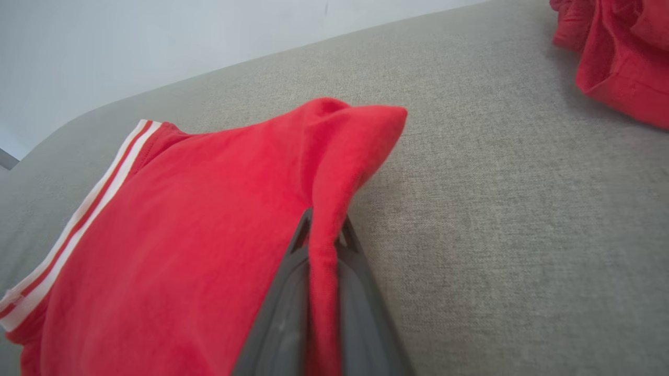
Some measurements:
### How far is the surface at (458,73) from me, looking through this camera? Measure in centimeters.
It's roughly 16.9 centimeters from the lens.

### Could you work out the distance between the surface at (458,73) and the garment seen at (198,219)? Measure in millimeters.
Estimated: 186 millimeters.

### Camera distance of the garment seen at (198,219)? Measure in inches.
Estimated at 5.7 inches.

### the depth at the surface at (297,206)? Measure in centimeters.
Around 13.4 centimeters.

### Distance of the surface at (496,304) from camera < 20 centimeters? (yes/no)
yes

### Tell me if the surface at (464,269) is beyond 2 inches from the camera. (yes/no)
yes

